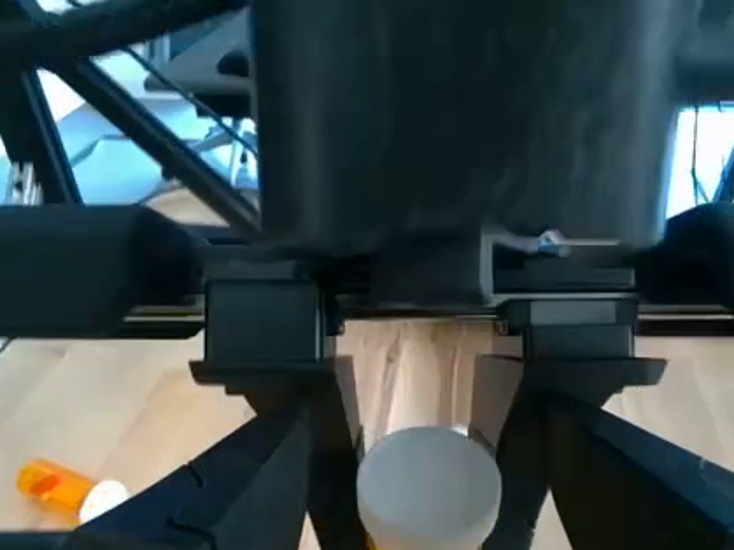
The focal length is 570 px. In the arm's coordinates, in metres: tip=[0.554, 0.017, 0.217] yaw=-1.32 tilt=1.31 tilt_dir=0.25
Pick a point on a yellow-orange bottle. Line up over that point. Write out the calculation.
Yellow-orange bottle: pixel (430, 480)
Spot straight below the gripper: (435, 421)
Offset right in the picture ≈ -0.001 m
Offset up in the picture ≈ -0.013 m
Picture right, in the arm's axes = (cos(yaw), sin(yaw)) = (cos(-1.32), sin(-1.32)) = (0.248, -0.969)
Picture up, in the arm's axes = (-sin(yaw), cos(yaw)) = (0.969, 0.248)
Move = offset right × picture right + offset up × picture up = -0.001 × (0.248, -0.969) + (-0.013) × (0.969, 0.248) = (-0.013, -0.002) m
Target = tip + move = (0.554, 0.017) + (-0.013, -0.002) = (0.541, 0.015) m
Distance to move = √((-0.013)² + (-0.002)²) = 0.013 m
Lined up already (within 0.02 m)? 0.013 < 0.02, so yes
